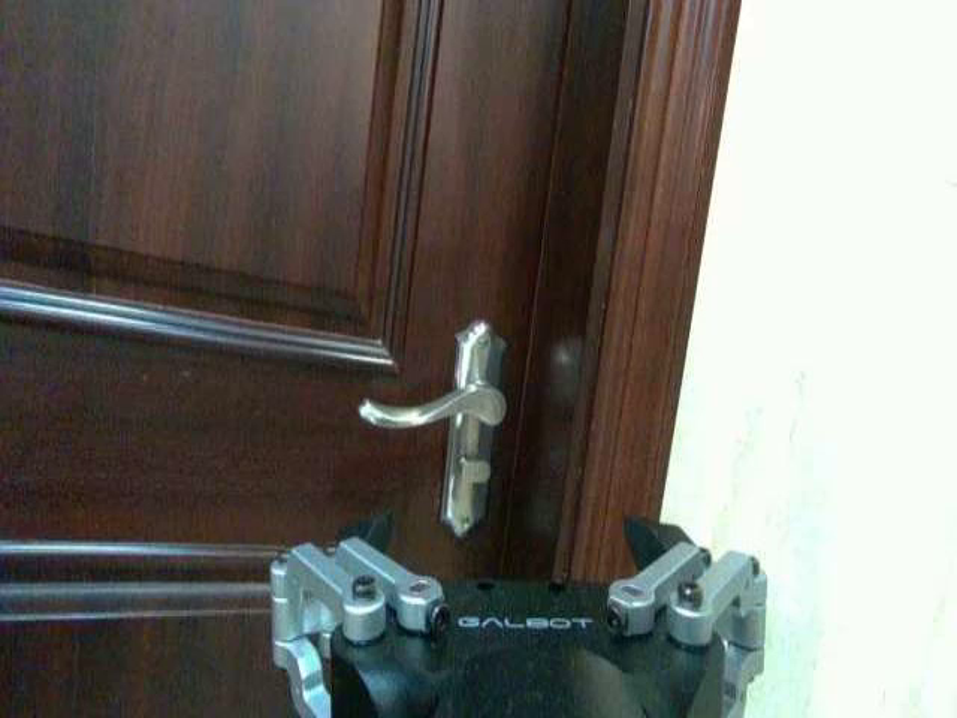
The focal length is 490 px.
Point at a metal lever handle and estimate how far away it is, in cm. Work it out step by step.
Position in the image: (476, 400)
Endpoints: (359, 408), (504, 403)
Apparent size = √((504 - 359)² + (408 - 403)²) = 145 px
Actual size ≈ 11.4 cm
Depth = focal length × actual size / apparent size = 490 × 11.4 / 145 = 38.5 cm
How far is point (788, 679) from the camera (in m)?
0.47
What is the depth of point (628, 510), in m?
0.36
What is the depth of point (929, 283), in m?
0.47
